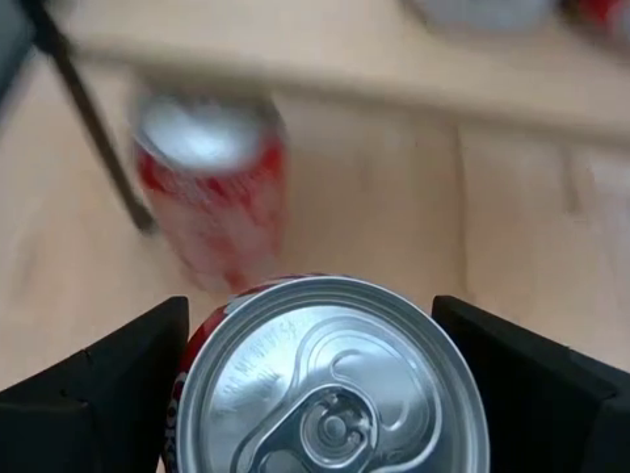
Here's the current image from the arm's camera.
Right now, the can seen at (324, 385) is 37 mm from the gripper tips.
